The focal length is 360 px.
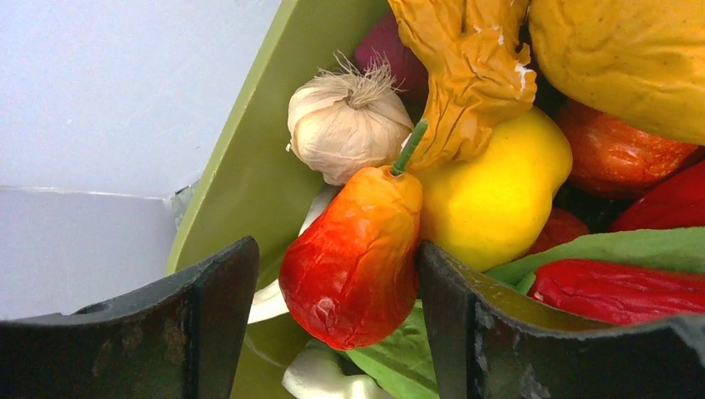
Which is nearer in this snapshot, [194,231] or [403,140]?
[403,140]

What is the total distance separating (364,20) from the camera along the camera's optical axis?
142 mm

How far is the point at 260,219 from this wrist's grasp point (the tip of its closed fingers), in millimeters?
49

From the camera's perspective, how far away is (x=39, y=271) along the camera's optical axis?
1.184 ft

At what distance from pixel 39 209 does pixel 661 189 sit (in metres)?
0.513

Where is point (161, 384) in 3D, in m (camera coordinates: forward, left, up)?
(0.073, 0.039, -0.037)

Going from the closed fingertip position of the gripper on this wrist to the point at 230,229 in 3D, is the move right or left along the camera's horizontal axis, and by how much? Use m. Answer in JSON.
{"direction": "left", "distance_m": 0.052}

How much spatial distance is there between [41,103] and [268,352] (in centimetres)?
24.0

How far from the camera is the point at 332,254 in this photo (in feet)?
0.428

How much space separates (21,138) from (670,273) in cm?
41.6

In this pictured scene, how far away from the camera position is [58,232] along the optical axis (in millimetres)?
386

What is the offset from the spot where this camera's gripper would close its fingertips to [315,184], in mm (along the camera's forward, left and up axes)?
(33, 12, 26)

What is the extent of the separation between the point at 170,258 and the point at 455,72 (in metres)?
0.148

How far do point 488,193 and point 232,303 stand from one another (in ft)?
0.310

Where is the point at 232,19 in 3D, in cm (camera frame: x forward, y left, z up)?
(22.4, 7.5, 11.5)

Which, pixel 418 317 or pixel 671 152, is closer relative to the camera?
pixel 671 152

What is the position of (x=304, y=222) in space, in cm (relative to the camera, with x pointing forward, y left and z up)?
(18.5, 2.4, -1.1)

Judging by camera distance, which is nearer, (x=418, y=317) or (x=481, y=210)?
(x=481, y=210)

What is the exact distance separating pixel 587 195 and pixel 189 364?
0.173m

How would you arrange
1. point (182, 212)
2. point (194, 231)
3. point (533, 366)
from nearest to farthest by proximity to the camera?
point (533, 366)
point (194, 231)
point (182, 212)

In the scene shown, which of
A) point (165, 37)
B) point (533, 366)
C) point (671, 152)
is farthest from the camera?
point (165, 37)

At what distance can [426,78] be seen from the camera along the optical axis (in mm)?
132

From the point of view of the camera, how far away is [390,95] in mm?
136

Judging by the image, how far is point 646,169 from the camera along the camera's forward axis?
132 mm

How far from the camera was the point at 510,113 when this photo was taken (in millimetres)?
123

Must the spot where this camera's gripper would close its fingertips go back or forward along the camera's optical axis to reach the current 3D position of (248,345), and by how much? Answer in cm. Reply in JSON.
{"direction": "forward", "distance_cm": 4.8}

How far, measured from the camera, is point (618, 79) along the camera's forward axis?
0.097 meters
